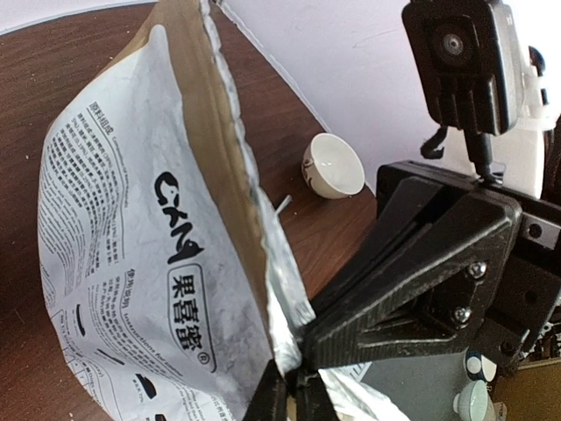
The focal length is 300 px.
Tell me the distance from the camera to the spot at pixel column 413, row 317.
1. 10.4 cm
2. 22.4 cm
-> 1. 10.4 cm
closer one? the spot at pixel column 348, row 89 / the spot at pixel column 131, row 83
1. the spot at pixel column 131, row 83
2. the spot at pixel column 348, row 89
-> 1. the spot at pixel column 131, row 83
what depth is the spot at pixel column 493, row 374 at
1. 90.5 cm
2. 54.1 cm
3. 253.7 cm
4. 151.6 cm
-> 2. 54.1 cm
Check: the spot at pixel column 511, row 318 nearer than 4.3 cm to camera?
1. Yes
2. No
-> 2. No
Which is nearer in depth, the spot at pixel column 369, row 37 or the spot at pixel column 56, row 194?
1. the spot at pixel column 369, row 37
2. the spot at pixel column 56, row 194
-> 2. the spot at pixel column 56, row 194
